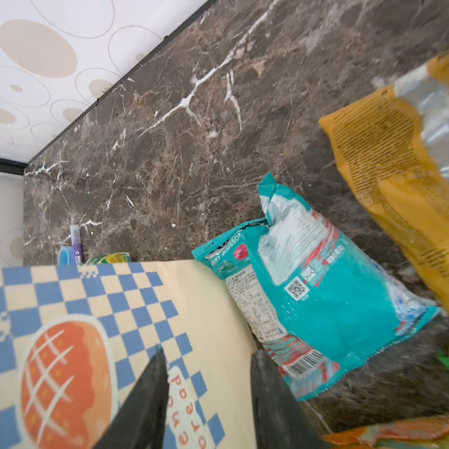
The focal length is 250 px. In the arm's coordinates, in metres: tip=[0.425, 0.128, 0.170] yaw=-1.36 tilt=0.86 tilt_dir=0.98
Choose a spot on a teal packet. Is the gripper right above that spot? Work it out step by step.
Teal packet: at (329, 280)
Going straight down, the gripper lands at: (300, 312)
Offset right in the picture ≈ 0.018 m
Offset up in the picture ≈ 0.022 m
Picture right, in the arm's axes = (cos(yaw), sin(yaw)) = (cos(-1.36), sin(-1.36)) = (0.209, -0.978)
Picture up, in the arm's axes = (-sin(yaw), cos(yaw)) = (0.978, 0.209)
Move = offset right × picture right + offset up × picture up = 0.018 × (0.209, -0.978) + 0.022 × (0.978, 0.209) = (0.025, -0.013) m
New position = tip + move = (0.425, 0.128) + (0.025, -0.013) = (0.450, 0.115) m
Length of the move = √(0.025² + (-0.013)²) = 0.028 m
Lined up (within 0.02 m)? 0.028 ≥ 0.02, so no
